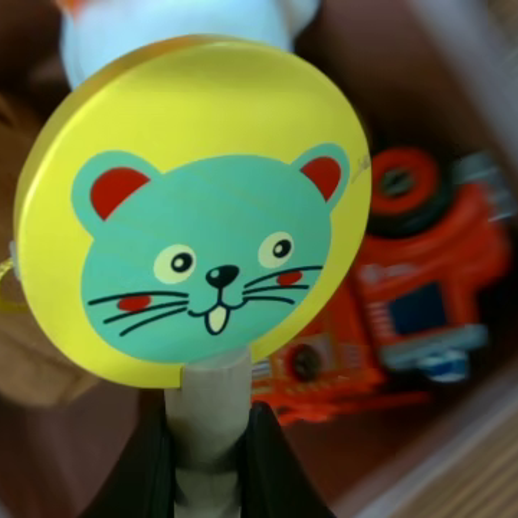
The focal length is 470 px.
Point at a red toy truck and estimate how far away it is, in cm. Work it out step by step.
Position in the image: (394, 324)
Edges: (336, 413), (484, 155)
Apparent span = sqrt((484 - 336)**2 + (413 - 155)**2) = 297 px
True span ~ 9.4 cm
Distance from the camera = focal length * true span / apparent span = 470 * 9.4 / 297 = 14.9 cm
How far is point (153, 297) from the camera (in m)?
0.069
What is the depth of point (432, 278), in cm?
14.1
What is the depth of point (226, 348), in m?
0.078
